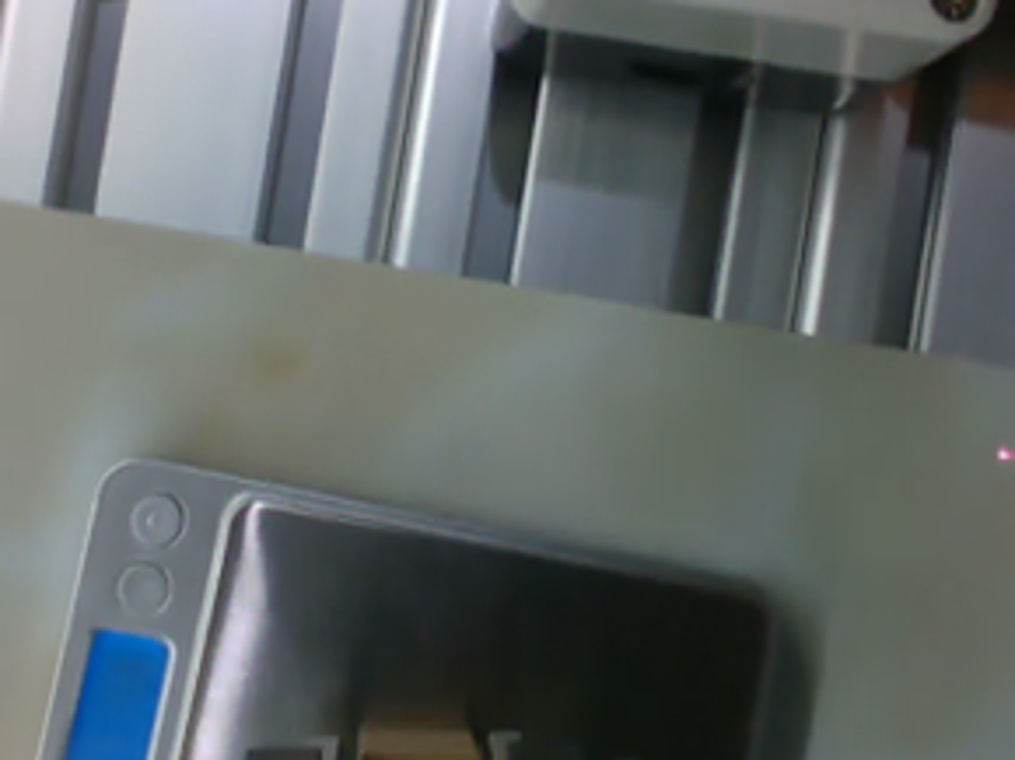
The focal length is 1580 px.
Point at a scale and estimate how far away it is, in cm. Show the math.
Pixel: (299, 618)
Endpoints: (61, 659), (774, 622)
Apparent span = √((774 − 61)² + (659 − 622)²) = 714 px
True span ≈ 12.6 cm
Distance = focal length × true span ÷ apparent span = 1580 × 12.6 ÷ 714 = 27.9 cm
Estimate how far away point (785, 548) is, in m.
0.295
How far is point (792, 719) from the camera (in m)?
0.294
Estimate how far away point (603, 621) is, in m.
0.278
